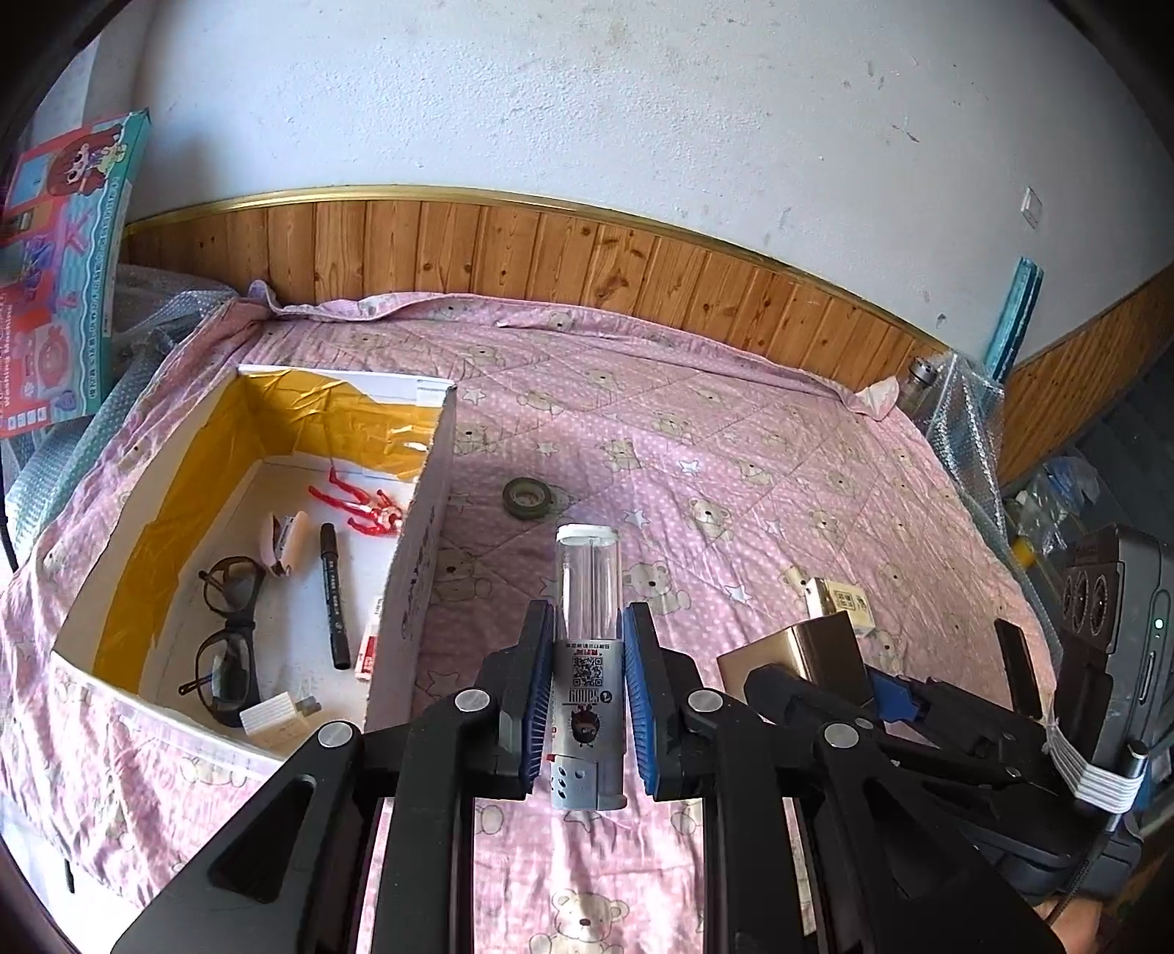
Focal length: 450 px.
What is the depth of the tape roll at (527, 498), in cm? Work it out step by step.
True size ≈ 4.9 cm
Edges: (502, 498), (552, 498)
Apparent size = 552 - 502 = 50 px
Depth = focal length · true size / apparent size = 450 · 4.9 / 50 = 44.1 cm
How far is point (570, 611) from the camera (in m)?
0.12
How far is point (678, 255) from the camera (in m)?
0.64
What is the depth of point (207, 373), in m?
0.45
